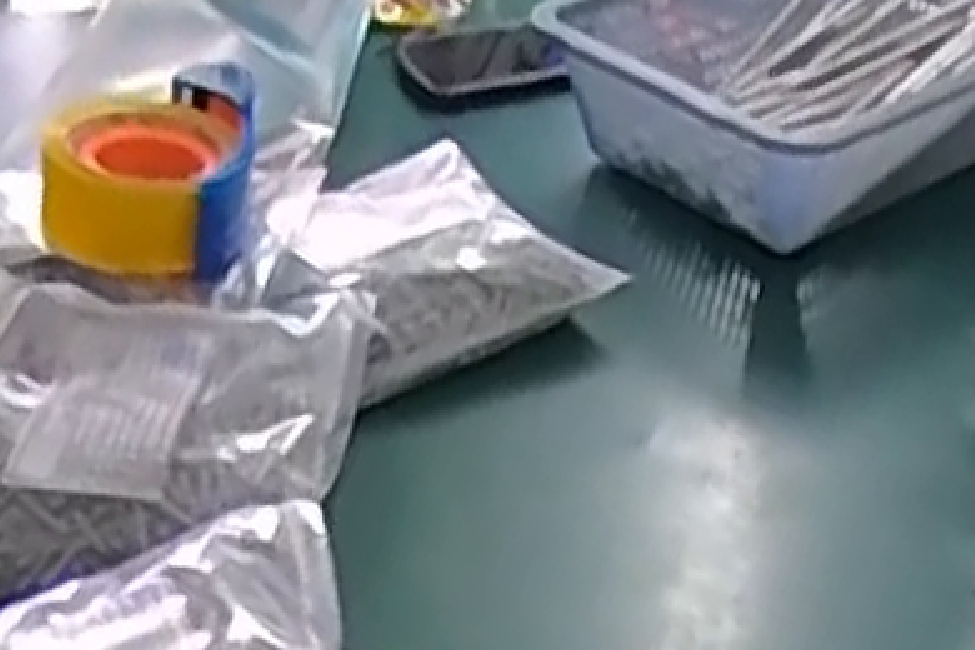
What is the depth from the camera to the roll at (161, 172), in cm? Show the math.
Edge pixels: (210, 64), (210, 284)
Real span across the view ≈ 11.2 cm
Apparent span = 284 - 64 = 220 px
Focal length ≈ 1800 px
Depth = focal length · real span / apparent span = 1800 · 11.2 / 220 = 91.6 cm
